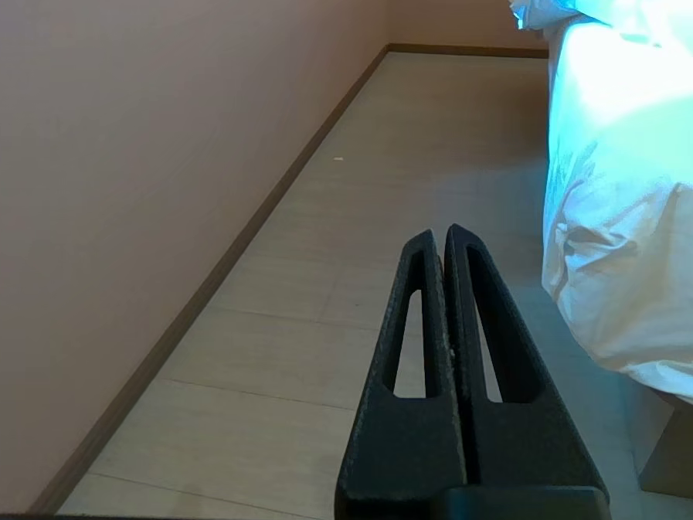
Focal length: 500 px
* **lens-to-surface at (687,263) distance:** 43.7 cm
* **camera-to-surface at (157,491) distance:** 87.7 cm
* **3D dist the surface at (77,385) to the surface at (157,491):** 22.5 cm
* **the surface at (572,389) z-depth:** 92.3 cm
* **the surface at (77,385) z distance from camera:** 89.3 cm
